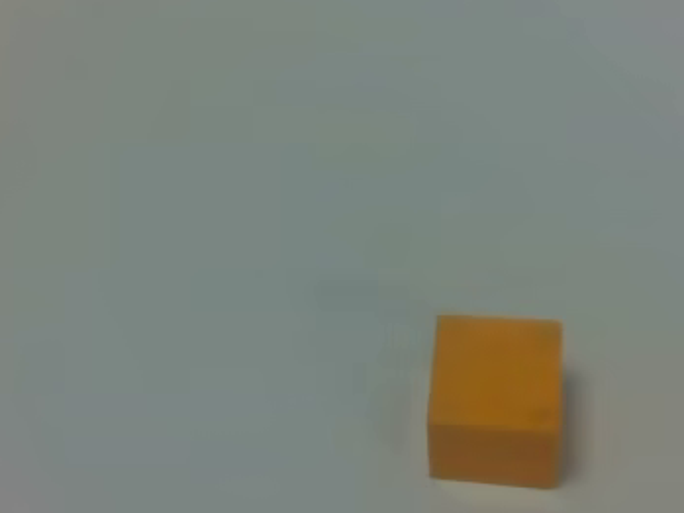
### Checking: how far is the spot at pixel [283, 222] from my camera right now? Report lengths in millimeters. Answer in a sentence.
The spot at pixel [283, 222] sits about 459 mm away.

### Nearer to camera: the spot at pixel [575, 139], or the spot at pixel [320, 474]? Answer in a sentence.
It's the spot at pixel [320, 474].

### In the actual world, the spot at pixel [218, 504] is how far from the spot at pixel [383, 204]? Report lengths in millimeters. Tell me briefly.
Around 137 mm, point to point.

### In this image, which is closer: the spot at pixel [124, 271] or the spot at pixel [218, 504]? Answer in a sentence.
The spot at pixel [218, 504] is closer to the camera.

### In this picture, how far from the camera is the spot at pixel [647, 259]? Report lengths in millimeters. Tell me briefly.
Roughly 433 mm from the viewpoint.

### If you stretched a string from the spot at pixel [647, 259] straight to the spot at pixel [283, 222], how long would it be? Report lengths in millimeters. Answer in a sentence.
I'd say 137 mm.

